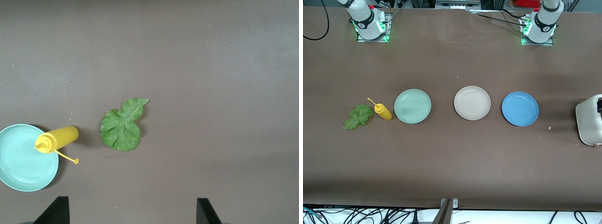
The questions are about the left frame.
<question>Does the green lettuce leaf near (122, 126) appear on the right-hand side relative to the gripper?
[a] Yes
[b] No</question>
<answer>[b] No</answer>
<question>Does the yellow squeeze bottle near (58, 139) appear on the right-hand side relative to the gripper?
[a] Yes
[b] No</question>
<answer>[b] No</answer>
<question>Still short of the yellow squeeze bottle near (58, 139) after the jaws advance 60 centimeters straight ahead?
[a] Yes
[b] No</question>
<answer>[b] No</answer>
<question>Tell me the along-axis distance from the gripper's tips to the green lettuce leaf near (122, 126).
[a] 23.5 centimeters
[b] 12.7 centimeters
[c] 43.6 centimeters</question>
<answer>[c] 43.6 centimeters</answer>
